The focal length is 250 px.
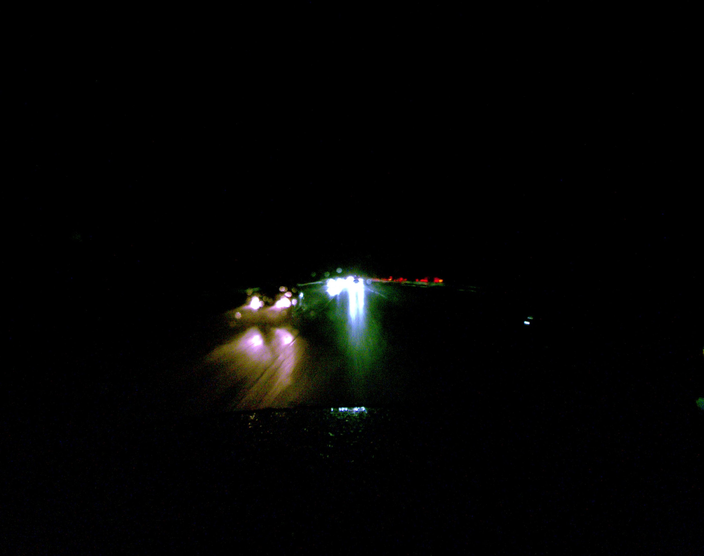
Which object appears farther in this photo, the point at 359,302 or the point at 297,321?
the point at 359,302

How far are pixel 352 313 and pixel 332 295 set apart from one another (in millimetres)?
13618

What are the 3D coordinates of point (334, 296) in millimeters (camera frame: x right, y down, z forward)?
(-1801, 1474, 23936)

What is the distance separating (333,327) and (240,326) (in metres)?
3.71

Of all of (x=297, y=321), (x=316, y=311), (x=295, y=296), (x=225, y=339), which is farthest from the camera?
(x=316, y=311)

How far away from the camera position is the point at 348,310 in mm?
12930

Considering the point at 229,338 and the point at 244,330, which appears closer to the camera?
the point at 229,338

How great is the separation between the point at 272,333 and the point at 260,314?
6.92 ft

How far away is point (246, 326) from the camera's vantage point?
366 inches

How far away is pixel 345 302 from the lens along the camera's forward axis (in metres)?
17.6

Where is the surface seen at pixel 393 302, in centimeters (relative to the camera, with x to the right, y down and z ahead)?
(259, 144, 1609)

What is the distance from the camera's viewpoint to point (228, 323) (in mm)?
10373

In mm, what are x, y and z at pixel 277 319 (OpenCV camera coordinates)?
(-3002, 1531, 9817)

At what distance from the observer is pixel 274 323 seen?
380 inches

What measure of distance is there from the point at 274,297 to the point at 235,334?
7.33 feet

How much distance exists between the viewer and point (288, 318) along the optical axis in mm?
10005

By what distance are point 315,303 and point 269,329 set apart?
784 cm

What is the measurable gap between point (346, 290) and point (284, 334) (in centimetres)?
2489

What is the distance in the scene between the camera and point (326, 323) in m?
9.41

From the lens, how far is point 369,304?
15879 millimetres

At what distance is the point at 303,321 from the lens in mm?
10082

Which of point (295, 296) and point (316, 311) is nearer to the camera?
point (295, 296)

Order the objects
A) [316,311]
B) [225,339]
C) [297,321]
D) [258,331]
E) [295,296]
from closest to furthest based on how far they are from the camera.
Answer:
[225,339] → [258,331] → [297,321] → [295,296] → [316,311]
